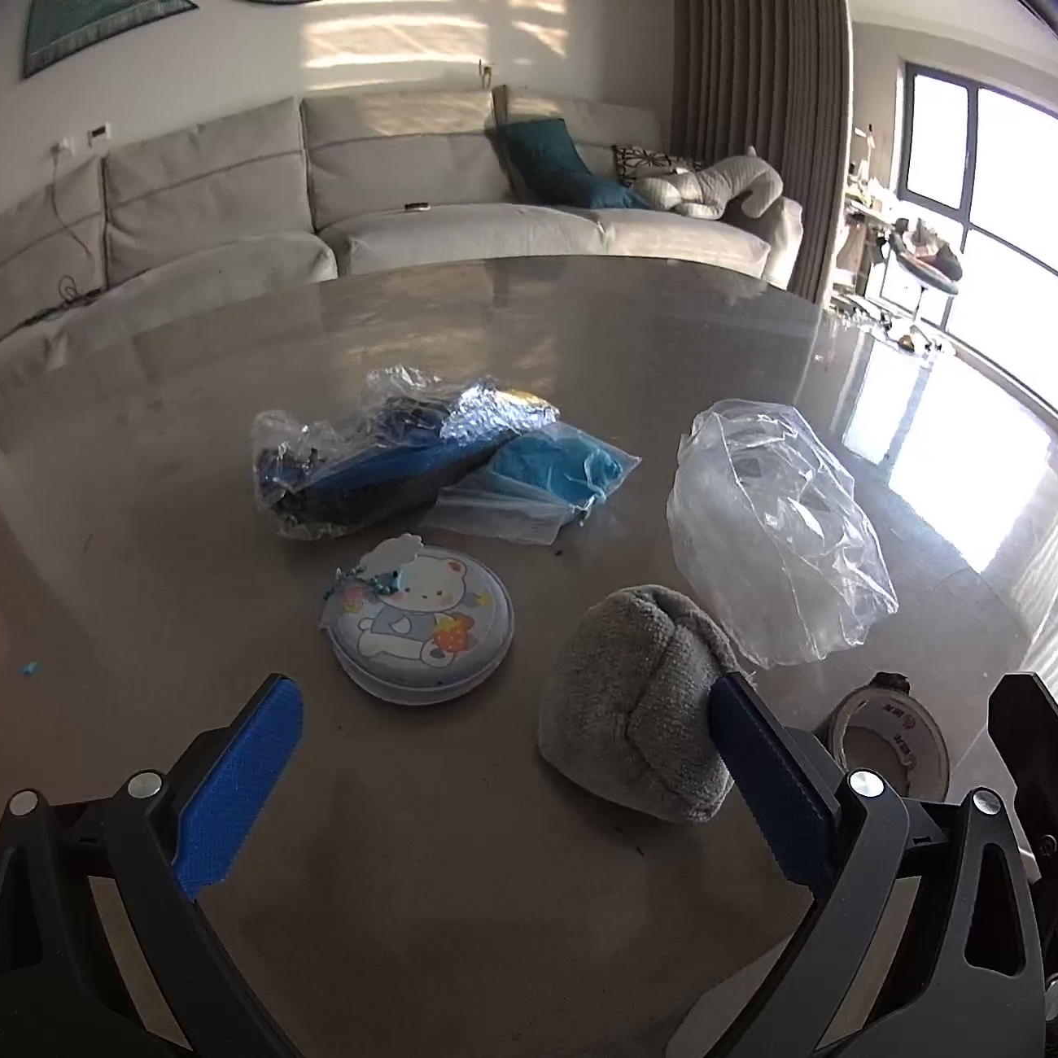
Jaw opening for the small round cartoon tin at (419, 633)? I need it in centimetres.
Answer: 5.4 cm
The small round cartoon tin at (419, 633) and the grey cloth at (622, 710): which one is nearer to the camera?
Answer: the grey cloth
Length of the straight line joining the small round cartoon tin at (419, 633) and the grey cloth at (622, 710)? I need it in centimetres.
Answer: 6.1 cm
